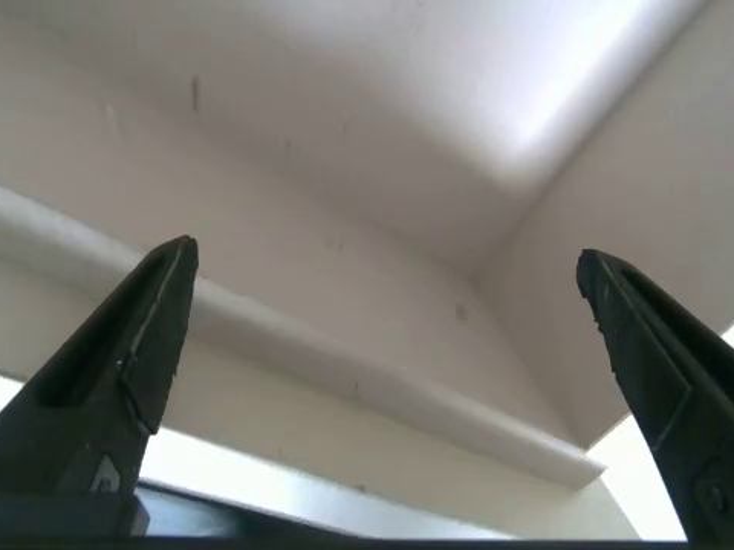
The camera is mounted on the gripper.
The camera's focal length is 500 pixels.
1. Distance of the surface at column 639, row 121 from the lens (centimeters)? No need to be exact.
23
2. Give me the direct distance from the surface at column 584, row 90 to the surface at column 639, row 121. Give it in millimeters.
30
